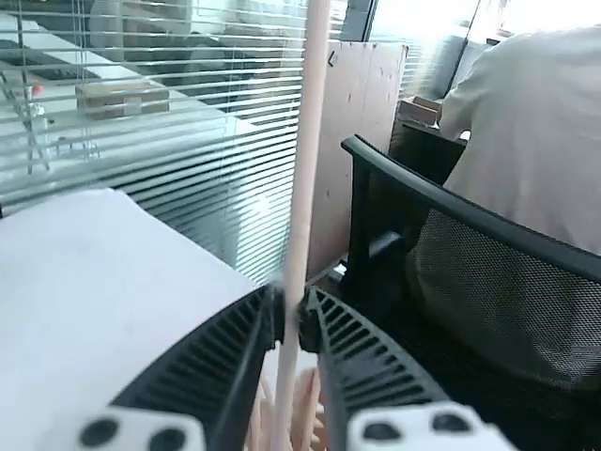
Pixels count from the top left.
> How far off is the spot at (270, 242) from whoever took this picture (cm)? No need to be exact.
Around 133 cm.
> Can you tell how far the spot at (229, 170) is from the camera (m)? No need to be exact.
Around 1.08 m.
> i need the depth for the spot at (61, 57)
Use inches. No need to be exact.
Around 27 in.
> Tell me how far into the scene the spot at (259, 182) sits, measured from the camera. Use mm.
Around 1187 mm.
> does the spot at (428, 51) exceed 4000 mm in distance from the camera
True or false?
False.
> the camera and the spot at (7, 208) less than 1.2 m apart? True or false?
True.
